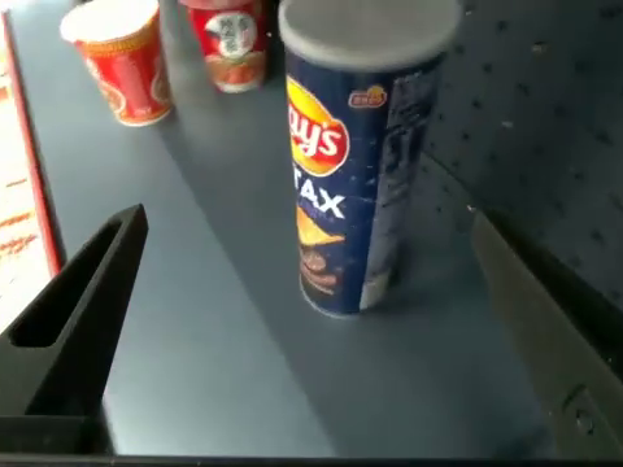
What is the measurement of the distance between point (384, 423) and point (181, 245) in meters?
0.217

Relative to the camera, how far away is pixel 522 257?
102 mm

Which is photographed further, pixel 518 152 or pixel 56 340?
pixel 518 152

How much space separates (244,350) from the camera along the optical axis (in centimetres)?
31.2

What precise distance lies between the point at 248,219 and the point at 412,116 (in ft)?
0.743

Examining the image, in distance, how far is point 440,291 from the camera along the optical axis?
0.341 meters

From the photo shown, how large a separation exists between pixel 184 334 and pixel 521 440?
0.785ft

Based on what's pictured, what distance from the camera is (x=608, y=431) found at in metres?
0.075

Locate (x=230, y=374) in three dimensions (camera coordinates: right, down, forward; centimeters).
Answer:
(-5.8, 10.1, 30.1)

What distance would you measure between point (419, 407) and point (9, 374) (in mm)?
270

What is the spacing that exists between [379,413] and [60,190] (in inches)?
14.23

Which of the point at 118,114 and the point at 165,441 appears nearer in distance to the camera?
the point at 165,441

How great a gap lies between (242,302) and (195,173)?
161mm

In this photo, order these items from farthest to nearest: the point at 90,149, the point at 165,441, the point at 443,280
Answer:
the point at 90,149 → the point at 443,280 → the point at 165,441

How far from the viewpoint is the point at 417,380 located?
300 mm

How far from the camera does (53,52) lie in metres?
0.592

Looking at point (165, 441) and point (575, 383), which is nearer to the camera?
point (575, 383)

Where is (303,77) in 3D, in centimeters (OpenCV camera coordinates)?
(-0.4, -6.4, 17.5)

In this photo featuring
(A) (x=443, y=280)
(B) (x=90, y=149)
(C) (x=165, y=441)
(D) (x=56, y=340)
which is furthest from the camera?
(B) (x=90, y=149)

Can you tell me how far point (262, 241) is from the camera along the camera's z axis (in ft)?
1.219

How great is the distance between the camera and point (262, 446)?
27.3cm

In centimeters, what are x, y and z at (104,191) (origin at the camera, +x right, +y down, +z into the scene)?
(-20.8, -4.2, 41.3)

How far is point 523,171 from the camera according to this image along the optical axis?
0.295 m
